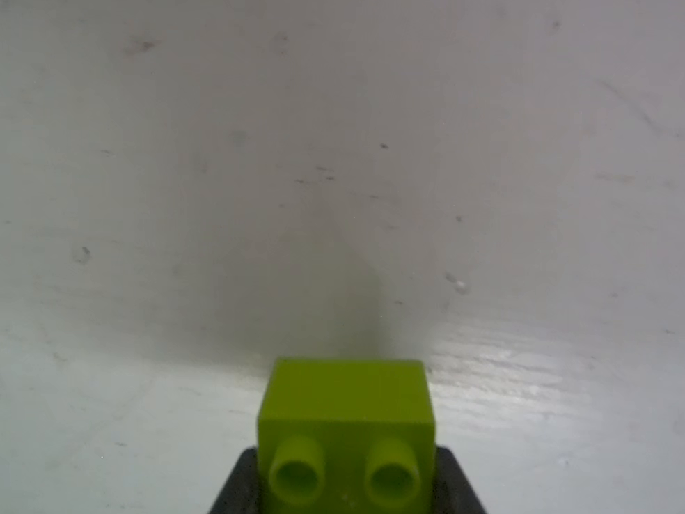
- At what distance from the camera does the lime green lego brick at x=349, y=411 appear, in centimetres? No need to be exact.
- 9 cm
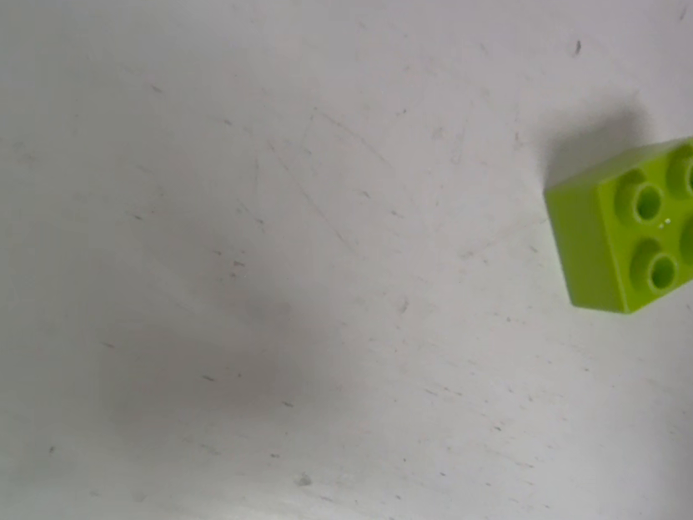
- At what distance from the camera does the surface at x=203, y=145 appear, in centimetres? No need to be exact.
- 12 cm
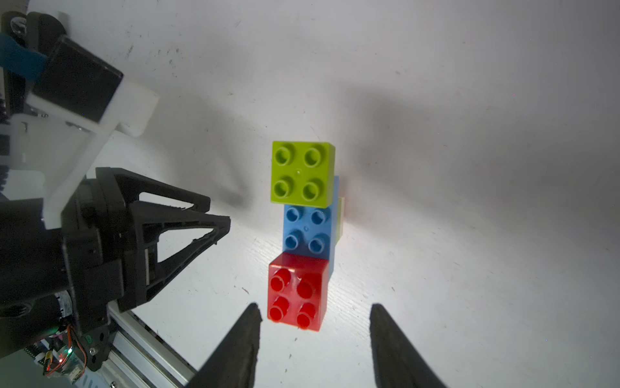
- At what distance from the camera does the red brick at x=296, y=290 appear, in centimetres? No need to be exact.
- 11 cm
